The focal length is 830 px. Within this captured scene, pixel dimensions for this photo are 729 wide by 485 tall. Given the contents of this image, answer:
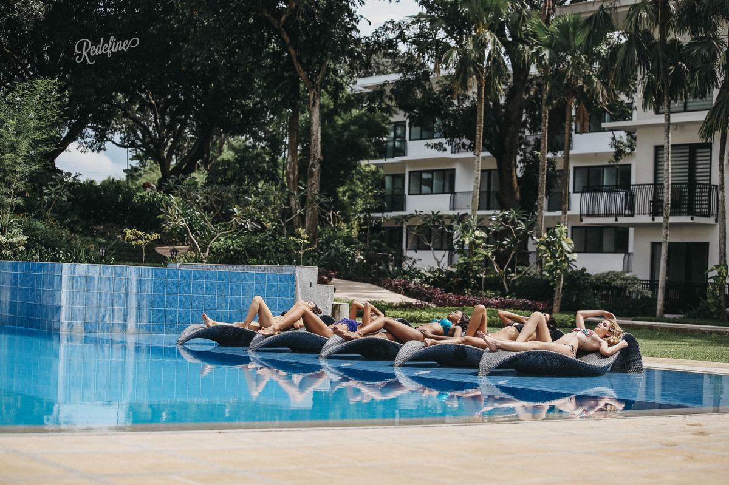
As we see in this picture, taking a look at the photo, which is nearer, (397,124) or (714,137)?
(714,137)

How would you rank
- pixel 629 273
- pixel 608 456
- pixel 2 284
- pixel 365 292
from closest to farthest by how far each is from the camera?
pixel 608 456
pixel 2 284
pixel 365 292
pixel 629 273

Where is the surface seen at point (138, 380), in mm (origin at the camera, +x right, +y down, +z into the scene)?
(-2456, 1507, 8992)

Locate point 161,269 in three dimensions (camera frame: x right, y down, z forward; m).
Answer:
(-3.93, 0.53, 16.03)

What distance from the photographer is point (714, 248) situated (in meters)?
30.7

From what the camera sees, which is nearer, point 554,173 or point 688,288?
point 688,288

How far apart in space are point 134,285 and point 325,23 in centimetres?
1648

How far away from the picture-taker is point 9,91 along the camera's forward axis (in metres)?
36.9

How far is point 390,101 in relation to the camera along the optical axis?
3725 centimetres

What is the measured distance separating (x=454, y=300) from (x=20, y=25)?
23.2 meters

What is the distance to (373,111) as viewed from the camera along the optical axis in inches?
1442

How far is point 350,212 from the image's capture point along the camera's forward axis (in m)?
43.1

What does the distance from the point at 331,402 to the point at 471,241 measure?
2314 centimetres

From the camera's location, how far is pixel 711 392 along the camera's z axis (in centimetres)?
939

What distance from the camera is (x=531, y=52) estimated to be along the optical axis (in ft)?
95.2

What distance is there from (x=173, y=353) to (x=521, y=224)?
67.8ft

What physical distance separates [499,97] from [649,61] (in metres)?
7.11

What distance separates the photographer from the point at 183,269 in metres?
16.3

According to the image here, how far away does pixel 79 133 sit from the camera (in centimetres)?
4275

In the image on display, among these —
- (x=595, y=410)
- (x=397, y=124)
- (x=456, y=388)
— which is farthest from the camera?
(x=397, y=124)

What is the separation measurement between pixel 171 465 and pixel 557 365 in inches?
279

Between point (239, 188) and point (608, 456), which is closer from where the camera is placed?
point (608, 456)

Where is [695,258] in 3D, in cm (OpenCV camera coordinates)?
(1262, 60, 3148)
